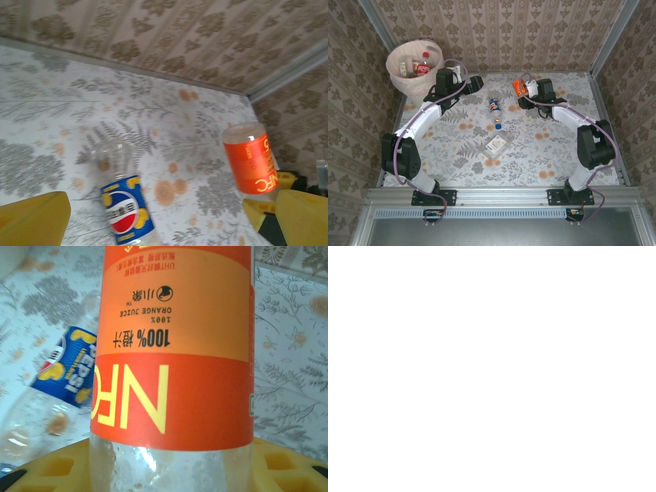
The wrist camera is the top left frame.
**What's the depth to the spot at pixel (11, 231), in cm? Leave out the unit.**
6.3

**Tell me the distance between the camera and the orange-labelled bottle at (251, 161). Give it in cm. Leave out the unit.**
25.9

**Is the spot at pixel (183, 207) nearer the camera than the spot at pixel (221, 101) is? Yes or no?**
Yes

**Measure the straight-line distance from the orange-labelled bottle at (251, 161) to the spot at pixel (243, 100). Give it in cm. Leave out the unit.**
52.8

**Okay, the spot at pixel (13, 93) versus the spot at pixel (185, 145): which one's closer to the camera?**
spot at pixel (13, 93)

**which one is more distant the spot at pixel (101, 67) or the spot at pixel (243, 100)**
spot at pixel (243, 100)

